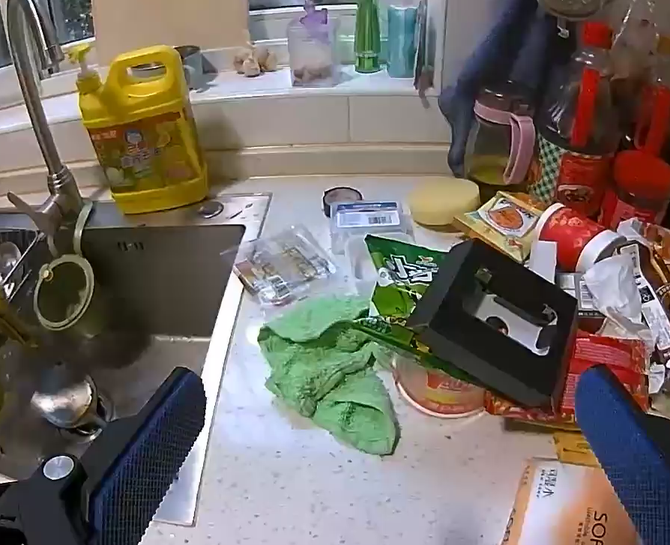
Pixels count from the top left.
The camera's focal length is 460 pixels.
depth at the spot at pixel 21,272 ... 59.4 cm
sensor-to-spot at pixel 346,103 distance ... 59.6 cm
foreground pick, the spot at pixel 522,421 vs the spot at pixel 445,222 ... the spot at pixel 522,421
